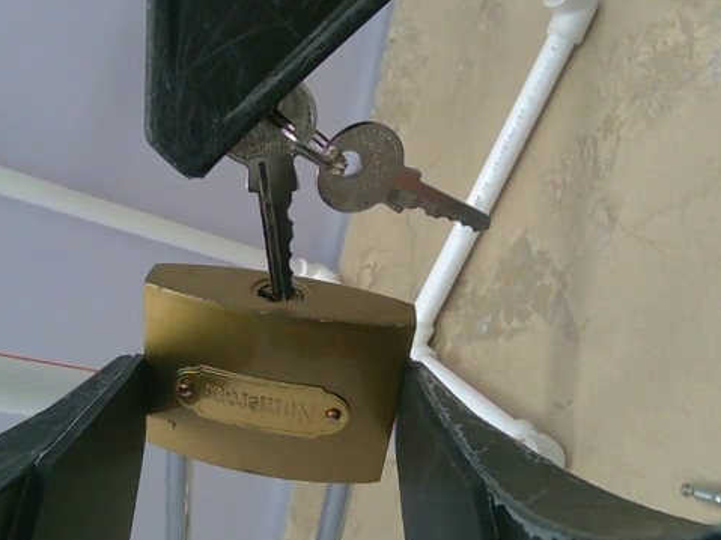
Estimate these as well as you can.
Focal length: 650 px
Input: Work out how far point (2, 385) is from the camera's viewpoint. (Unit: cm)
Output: 26
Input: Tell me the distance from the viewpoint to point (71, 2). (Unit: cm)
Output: 62
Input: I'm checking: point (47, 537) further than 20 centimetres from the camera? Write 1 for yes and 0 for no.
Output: 0
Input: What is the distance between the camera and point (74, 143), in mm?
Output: 628
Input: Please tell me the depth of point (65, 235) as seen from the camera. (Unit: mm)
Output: 626
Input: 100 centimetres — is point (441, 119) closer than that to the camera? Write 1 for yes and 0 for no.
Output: 1
